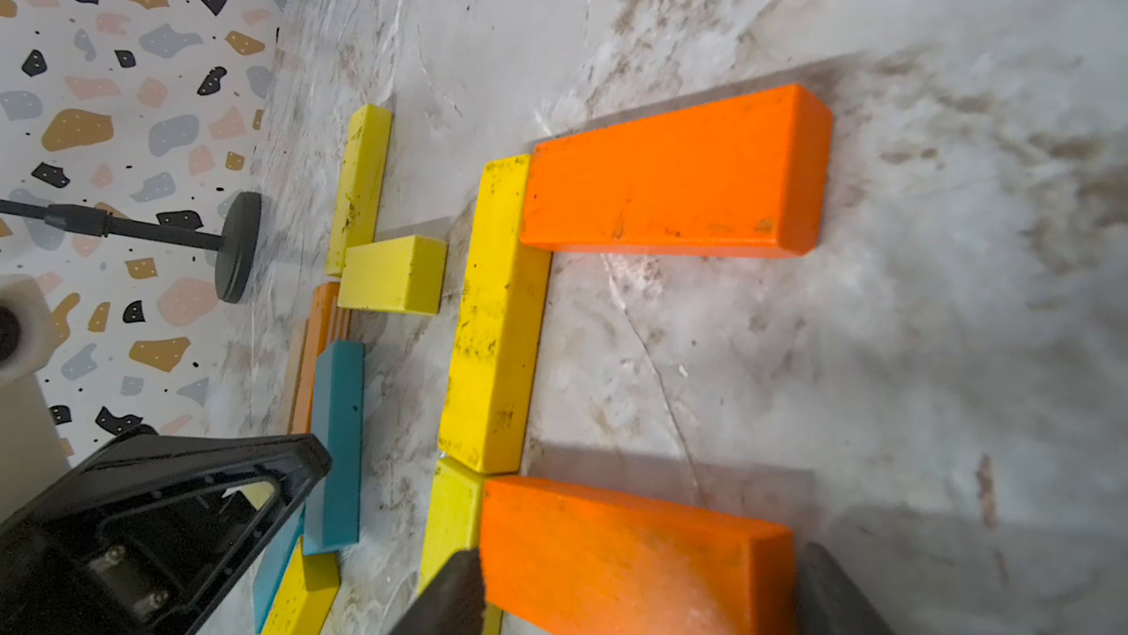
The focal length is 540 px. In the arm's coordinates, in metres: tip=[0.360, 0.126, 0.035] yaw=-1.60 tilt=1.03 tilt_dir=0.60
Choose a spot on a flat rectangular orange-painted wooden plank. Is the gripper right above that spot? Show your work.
Flat rectangular orange-painted wooden plank: at (631, 595)
Spot straight below the gripper: (670, 572)
Offset right in the picture ≈ -0.011 m
Offset up in the picture ≈ -0.005 m
Picture right, in the arm's axes = (cos(yaw), sin(yaw)) = (cos(-1.60), sin(-1.60)) = (-0.029, -1.000)
Picture up, in the arm's axes = (-sin(yaw), cos(yaw)) = (1.000, -0.029)
Move = offset right × picture right + offset up × picture up = -0.011 × (-0.029, -1.000) + (-0.005) × (1.000, -0.029) = (-0.005, 0.011) m
New position = tip + move = (0.360, 0.126) + (-0.005, 0.011) = (0.355, 0.137) m
Distance to move = √((-0.005)² + 0.011²) = 0.012 m
Lined up (within 0.02 m)? 0.012 < 0.02, so yes
